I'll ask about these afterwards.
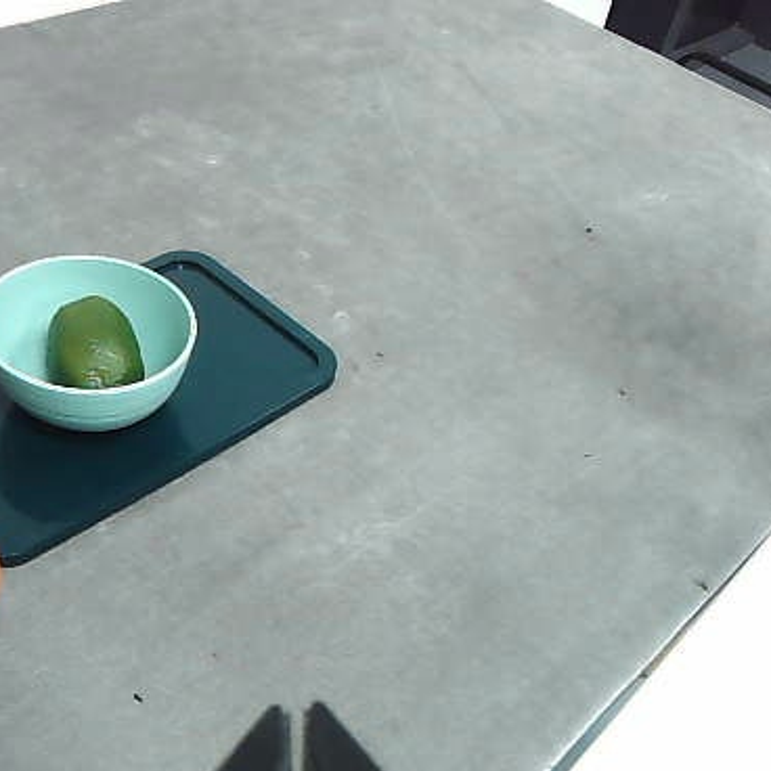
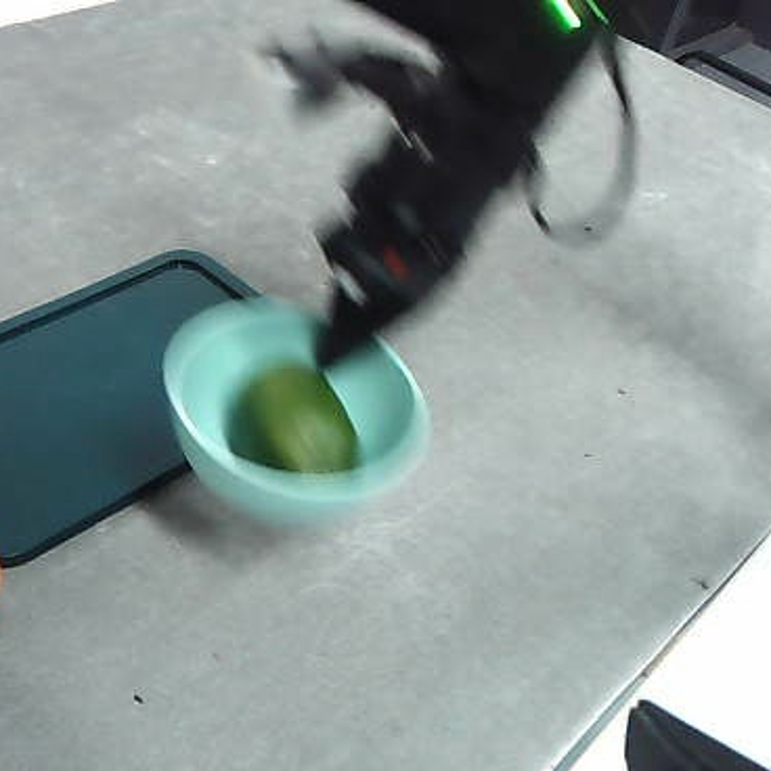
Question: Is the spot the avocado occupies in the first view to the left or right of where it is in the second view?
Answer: Left

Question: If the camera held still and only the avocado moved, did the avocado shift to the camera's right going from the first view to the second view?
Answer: Yes

